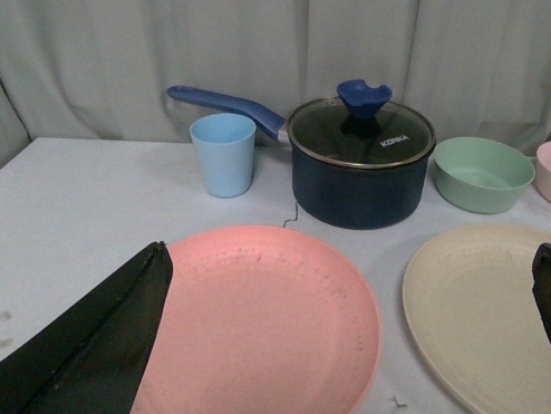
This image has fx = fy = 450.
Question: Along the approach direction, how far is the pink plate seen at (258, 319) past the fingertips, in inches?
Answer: 7.4 inches

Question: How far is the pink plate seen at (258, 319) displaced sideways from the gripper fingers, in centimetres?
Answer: 4.7 centimetres left

